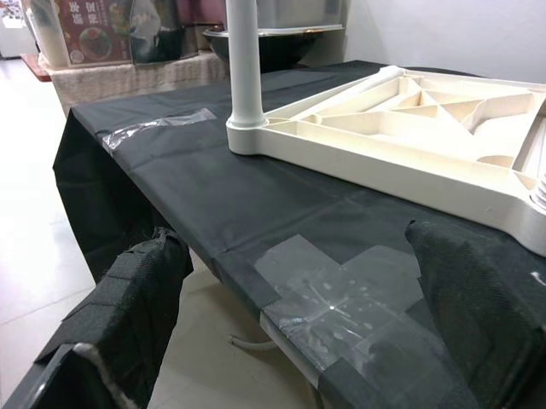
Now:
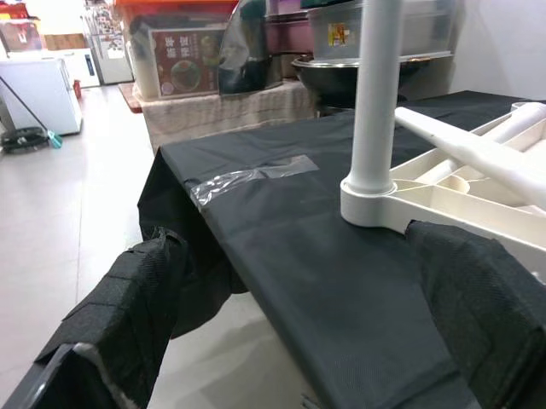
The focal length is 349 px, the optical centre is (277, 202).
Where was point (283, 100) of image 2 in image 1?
[199, 70]
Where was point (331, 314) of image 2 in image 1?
[209, 205]
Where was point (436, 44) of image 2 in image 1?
[329, 18]
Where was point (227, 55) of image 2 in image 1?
[137, 24]
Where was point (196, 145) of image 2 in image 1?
[108, 105]
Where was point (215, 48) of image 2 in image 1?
[124, 16]
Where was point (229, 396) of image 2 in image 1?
hidden
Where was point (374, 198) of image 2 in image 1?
[250, 130]
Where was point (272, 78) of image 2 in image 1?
[187, 49]
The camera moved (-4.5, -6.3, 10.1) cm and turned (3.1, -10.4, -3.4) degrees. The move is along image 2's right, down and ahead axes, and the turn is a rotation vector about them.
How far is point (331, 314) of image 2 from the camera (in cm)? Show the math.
In image 1: (209, 205)
Lens distortion: small
With the camera's turn undone = (209, 205) rotated by (-3.1, 10.4, 3.4) degrees = (272, 222)
Shift in y = 222 - 314 = -92 px
Pixels from centre = 222 - 202 = 20 px
Depth = (focal length · move down - pixels from centre · move ahead) / shift = (349 · (-6.3) - 20 · 10.1) / (-92) = (-2198.7 - 202) / (-92) = -2400.7 / (-92) = 26.1 cm
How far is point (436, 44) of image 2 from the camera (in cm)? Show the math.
In image 1: (329, 18)
Lens distortion: small
With the camera's turn undone = (329, 18) rotated by (-3.1, 10.4, 3.4) degrees = (405, 39)
Shift in x = 405 - 436 = -31 px
Pixels from centre = 405 - 277 = 128 px
Depth = (focal length · move right - pixels from centre · move ahead) / shift = (349 · (-4.5) - 128 · 10.1) / (-31) = (-1570.5 - 1292.8) / (-31) = -2863.3 / (-31) = 92.4 cm
